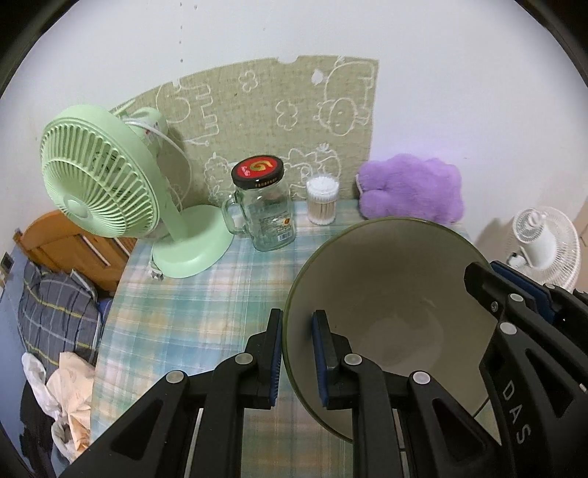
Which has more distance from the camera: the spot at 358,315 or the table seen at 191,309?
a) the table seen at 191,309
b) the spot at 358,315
a
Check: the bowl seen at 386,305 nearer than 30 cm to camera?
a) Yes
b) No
a
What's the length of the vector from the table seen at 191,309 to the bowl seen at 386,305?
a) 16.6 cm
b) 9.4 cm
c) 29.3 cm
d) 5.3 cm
c
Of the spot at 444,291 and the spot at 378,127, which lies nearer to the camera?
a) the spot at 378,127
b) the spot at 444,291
b
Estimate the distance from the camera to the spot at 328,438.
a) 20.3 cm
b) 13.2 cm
a
